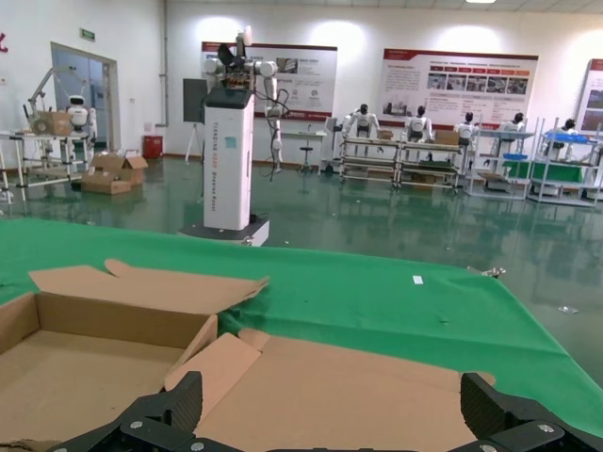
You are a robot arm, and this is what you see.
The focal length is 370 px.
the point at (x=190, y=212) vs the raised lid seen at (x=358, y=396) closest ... The raised lid seen at (x=358, y=396).
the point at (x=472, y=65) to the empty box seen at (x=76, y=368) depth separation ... 571.8 cm.
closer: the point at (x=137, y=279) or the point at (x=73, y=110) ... The point at (x=137, y=279).
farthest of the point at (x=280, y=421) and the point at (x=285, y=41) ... The point at (x=285, y=41).
